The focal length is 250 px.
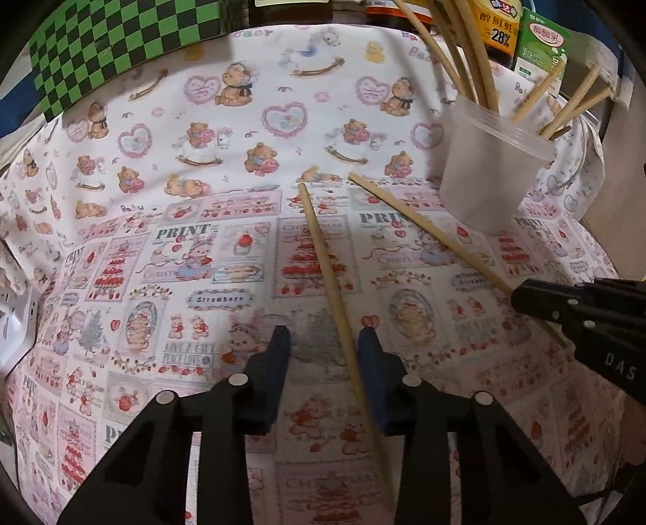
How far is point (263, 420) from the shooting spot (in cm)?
6.3

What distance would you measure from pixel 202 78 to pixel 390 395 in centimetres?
22.0

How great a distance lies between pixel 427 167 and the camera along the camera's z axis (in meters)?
0.224

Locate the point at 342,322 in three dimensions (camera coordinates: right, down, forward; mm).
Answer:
(12, 29, 136)

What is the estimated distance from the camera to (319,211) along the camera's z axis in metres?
0.196

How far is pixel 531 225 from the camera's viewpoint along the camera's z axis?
197 mm

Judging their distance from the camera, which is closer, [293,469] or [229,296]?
[293,469]

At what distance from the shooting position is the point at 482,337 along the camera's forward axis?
12.7 cm

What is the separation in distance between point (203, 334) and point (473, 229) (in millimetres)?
222

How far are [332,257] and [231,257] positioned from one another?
7.0 cm

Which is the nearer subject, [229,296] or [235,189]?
[229,296]

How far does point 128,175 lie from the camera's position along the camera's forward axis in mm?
168

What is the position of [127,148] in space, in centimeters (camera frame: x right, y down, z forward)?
(-17.0, -10.6, 14.8)

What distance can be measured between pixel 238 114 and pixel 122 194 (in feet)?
0.471

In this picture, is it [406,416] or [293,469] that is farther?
[293,469]

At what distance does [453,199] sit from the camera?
7.49 inches

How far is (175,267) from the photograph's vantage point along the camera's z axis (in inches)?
6.31

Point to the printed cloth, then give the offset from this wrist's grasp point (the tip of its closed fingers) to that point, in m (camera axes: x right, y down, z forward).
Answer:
(161, 225), offset (-0.145, -0.074, 0.058)
